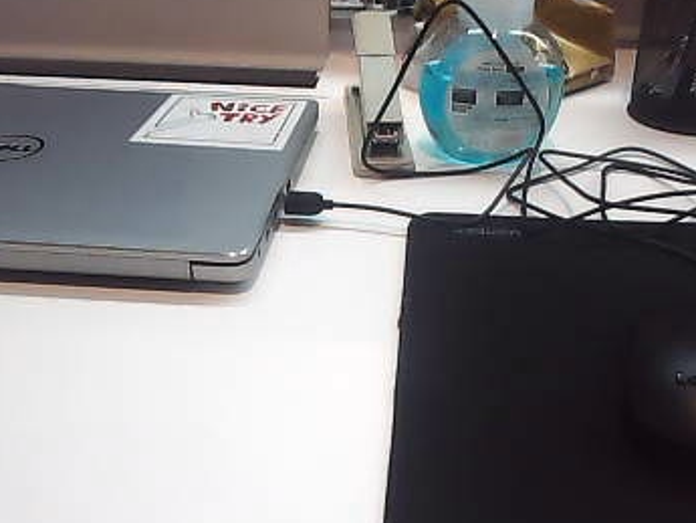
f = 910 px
The spot at pixel (237, 390) is at a depth of 36.9 cm.
The camera's distance to the spot at pixel (37, 309) comes out to 42.6 cm.
The range from the camera to the spot at pixel (63, 13) is 79.4 cm.
The camera sees the spot at pixel (198, 499) at a depth of 31.3 cm.
The spot at pixel (533, 106) has a depth from the camera of 56.0 cm.
Seen from the camera, of the spot at pixel (555, 408) and the spot at pixel (408, 196) the further one is the spot at pixel (408, 196).
